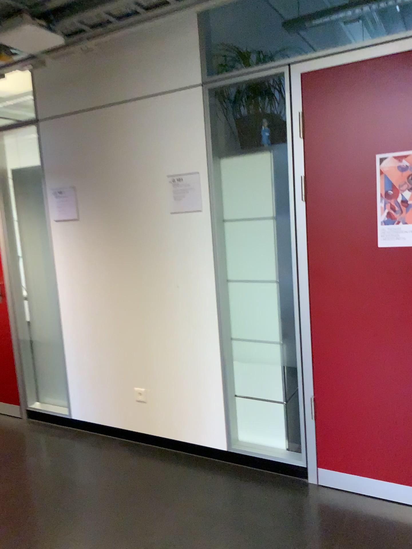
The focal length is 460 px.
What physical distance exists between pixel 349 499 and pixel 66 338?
201 cm

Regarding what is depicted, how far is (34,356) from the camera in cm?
351

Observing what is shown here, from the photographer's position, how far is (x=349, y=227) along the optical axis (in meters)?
2.17

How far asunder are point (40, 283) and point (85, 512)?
5.51 ft

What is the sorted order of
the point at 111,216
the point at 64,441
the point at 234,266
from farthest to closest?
the point at 64,441 → the point at 111,216 → the point at 234,266

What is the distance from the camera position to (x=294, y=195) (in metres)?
2.27

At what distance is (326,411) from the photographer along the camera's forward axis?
2363 mm

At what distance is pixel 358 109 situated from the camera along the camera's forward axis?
6.82 ft

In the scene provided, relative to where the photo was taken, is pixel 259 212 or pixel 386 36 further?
pixel 259 212

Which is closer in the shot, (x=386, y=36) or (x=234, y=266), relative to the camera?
(x=386, y=36)

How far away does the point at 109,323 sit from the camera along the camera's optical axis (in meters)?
2.99

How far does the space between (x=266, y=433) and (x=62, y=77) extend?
2.52m

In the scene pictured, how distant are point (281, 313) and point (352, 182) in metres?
0.78

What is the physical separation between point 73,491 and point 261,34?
297 cm

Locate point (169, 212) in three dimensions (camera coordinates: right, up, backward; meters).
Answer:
(-0.21, 0.32, -2.64)

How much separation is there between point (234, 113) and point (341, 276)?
1174 mm

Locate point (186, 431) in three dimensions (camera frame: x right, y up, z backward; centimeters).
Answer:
(-11, -100, -282)

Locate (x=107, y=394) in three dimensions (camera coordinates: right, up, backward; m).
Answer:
(-0.66, -0.85, -3.09)

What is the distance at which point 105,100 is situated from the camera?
2756 mm

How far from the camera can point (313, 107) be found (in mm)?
2180

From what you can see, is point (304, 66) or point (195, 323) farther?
point (195, 323)

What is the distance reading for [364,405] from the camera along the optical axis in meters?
2.26

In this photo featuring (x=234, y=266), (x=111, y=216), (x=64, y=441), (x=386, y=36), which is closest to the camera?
(x=386, y=36)
